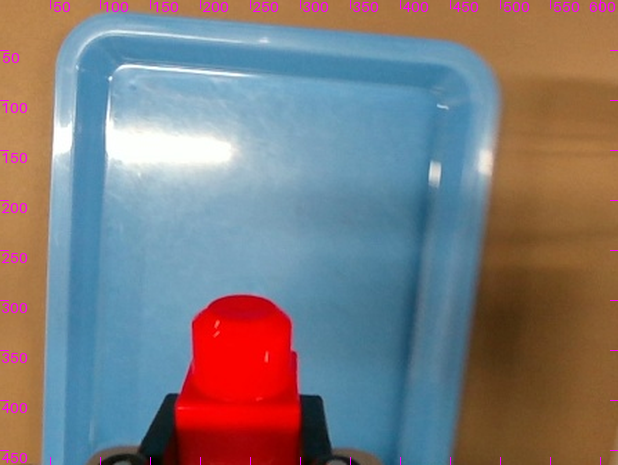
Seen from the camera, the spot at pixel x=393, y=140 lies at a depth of 35.2 cm.
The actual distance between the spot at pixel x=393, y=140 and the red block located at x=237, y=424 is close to 25.6 cm.
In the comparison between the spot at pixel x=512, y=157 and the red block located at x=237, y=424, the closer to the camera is the red block located at x=237, y=424.
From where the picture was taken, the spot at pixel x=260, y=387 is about 13.6 cm away.
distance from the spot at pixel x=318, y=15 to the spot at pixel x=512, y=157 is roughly 15.5 cm
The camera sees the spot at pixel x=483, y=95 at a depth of 32.2 cm.
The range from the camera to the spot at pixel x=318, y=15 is 34.2 cm.
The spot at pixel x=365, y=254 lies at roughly 36.0 cm from the camera.
